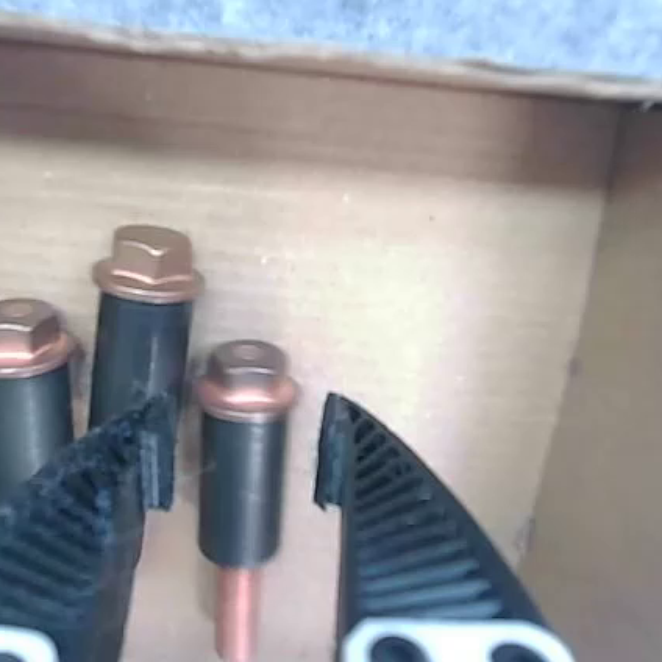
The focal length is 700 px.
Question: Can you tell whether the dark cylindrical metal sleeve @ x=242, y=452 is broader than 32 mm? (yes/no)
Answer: No.

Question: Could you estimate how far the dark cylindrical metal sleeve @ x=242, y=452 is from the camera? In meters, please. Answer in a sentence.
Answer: From the lens, the dark cylindrical metal sleeve @ x=242, y=452 is about 0.133 m away.

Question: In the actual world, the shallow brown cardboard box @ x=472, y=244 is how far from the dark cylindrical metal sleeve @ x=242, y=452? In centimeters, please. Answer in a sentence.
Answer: Measured in 3D, the distance from the shallow brown cardboard box @ x=472, y=244 to the dark cylindrical metal sleeve @ x=242, y=452 is 6.1 cm.

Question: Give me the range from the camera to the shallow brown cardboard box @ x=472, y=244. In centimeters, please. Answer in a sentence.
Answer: From the lens, the shallow brown cardboard box @ x=472, y=244 is about 14.1 cm away.

